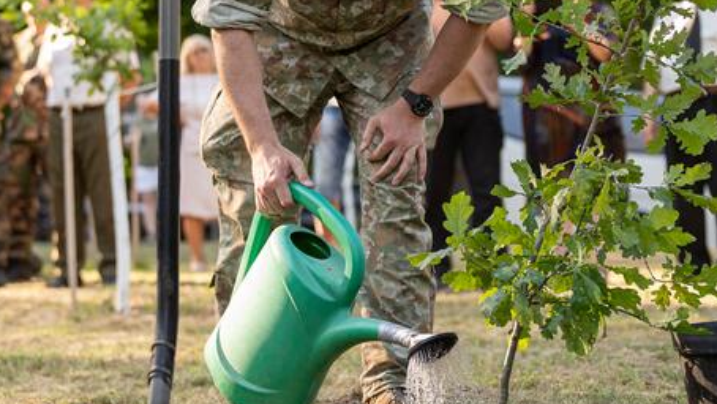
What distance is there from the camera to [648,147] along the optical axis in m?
3.74

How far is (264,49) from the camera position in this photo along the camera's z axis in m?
4.72

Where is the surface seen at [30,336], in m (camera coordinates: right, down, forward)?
(-1.64, 0.68, 7.79)

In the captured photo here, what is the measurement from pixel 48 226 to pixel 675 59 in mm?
14084

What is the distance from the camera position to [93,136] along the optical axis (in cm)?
1039

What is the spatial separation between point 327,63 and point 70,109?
514cm

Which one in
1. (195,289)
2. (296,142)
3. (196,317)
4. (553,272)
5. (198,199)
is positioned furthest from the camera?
(198,199)

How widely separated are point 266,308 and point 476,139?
18.0 feet

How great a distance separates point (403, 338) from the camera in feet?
11.6

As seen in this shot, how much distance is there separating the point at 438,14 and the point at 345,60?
410cm

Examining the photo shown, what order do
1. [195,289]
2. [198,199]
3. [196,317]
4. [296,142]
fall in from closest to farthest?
[296,142] < [196,317] < [195,289] < [198,199]

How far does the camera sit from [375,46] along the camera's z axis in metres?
4.76

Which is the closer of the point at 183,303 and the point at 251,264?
the point at 251,264

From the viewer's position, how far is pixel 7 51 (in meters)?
10.9

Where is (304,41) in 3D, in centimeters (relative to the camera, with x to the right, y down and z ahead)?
(-17, -49, 472)

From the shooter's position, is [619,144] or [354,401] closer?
[354,401]

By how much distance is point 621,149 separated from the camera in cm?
888

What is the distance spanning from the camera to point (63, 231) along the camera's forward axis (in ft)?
35.2

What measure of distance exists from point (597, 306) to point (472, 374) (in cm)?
219

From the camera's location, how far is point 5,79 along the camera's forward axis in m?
11.0

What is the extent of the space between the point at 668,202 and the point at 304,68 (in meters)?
1.45

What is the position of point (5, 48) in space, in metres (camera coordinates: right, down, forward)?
(-2.48, -1.08, 10.86)

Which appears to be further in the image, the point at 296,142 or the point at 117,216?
the point at 117,216
